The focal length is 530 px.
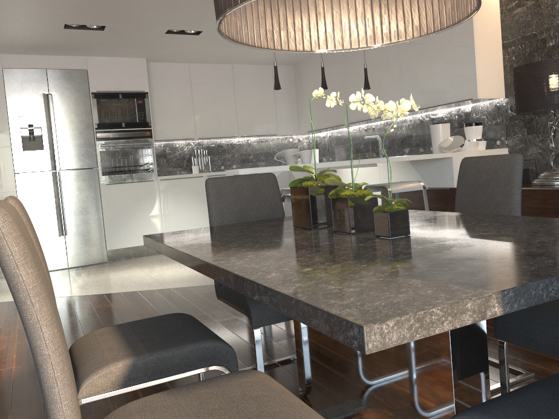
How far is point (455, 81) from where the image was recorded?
4.92 metres

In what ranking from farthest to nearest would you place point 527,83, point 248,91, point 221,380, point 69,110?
point 248,91 > point 69,110 > point 527,83 > point 221,380

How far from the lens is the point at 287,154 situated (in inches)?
173

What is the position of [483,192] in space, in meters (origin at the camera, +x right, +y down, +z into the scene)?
(0.92, -0.08, 2.34)

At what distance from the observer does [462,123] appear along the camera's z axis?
5.33 meters

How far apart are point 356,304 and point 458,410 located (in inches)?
24.7

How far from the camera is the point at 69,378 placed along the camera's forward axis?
832mm

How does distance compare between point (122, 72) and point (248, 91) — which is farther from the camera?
point (248, 91)

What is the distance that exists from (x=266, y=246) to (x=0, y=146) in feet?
18.5

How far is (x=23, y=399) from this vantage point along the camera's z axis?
2.63 meters

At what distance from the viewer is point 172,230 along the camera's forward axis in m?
7.05

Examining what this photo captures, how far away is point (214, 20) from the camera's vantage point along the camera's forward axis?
5324mm

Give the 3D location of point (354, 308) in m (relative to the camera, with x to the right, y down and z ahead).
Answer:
(0.11, 0.15, 0.81)

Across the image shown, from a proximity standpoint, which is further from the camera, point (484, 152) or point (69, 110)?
point (69, 110)

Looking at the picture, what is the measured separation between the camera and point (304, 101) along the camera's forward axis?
25.4 ft

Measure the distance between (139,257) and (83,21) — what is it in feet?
9.76

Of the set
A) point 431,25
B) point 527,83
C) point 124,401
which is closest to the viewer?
point 431,25

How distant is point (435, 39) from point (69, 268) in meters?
4.86

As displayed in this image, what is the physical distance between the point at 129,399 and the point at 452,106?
4.16 m

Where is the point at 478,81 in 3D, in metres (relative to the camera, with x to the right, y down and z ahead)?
(1.81, -1.17, 4.68)

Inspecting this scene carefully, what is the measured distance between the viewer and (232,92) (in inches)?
298

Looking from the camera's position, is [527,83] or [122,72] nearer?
[527,83]

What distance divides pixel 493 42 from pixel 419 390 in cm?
424
